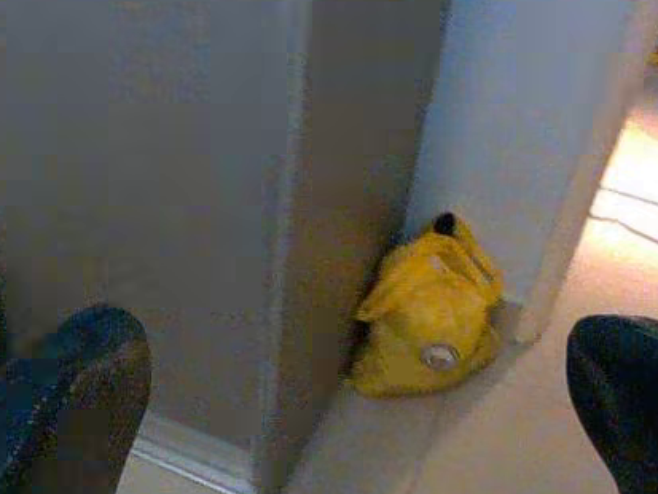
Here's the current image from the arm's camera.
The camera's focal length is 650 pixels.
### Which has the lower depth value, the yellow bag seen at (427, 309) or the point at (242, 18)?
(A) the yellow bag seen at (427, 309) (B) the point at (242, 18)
B

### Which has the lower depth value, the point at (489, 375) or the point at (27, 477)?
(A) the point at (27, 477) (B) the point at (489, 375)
A

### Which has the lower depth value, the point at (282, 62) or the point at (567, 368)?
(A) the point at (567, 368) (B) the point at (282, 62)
A

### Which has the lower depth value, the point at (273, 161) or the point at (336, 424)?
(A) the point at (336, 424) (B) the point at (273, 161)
B

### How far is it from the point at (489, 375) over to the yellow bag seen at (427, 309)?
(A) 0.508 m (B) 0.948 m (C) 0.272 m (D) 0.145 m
C

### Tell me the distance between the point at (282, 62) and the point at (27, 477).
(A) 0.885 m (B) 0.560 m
B

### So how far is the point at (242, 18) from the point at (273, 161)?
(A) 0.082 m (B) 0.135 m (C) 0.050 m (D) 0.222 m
B

